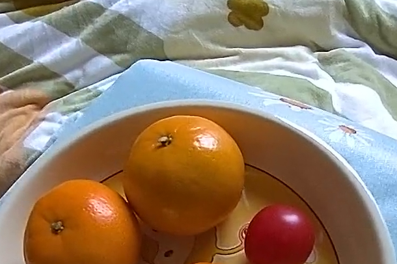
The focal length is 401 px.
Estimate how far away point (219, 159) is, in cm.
17.5
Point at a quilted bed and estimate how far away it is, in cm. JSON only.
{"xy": [273, 12], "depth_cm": 56.0}
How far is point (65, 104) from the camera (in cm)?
57.3
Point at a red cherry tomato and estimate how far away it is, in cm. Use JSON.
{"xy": [279, 240], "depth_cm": 16.9}
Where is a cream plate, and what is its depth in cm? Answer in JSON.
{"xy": [368, 234], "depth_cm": 16.2}
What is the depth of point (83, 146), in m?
0.216
